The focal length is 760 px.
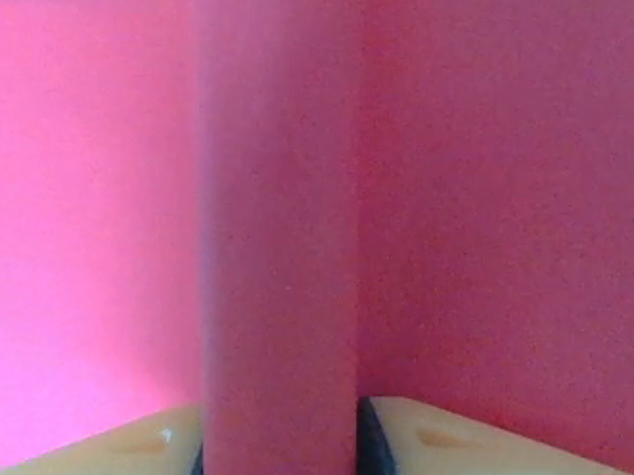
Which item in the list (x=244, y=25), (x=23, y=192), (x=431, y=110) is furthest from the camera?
(x=23, y=192)

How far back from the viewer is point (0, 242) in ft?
0.386

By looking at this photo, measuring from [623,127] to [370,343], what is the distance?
0.137 ft

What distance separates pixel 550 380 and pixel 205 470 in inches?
1.79

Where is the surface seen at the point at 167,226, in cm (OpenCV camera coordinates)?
(-2.1, -0.2, 10.8)

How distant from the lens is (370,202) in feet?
0.321

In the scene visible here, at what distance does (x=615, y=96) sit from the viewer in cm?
8.8

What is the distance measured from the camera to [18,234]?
0.116m

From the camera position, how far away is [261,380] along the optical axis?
0.076 m

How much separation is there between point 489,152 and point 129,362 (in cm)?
6.3

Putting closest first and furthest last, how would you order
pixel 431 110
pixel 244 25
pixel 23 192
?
pixel 244 25
pixel 431 110
pixel 23 192

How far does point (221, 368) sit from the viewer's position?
0.077 metres

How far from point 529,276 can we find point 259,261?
0.039 m

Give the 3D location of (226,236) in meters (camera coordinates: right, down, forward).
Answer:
(-0.009, 0.000, 0.074)

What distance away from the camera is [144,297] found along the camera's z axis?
0.370ft

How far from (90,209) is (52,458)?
44mm

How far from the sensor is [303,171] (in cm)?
7.3

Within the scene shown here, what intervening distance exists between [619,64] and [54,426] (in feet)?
0.330

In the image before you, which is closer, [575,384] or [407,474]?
[407,474]

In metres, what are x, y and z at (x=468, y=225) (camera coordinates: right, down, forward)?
(0.019, -0.002, 0.096)

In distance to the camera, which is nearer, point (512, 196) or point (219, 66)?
point (219, 66)

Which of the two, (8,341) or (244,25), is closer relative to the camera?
(244,25)

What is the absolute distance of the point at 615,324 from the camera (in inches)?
3.77
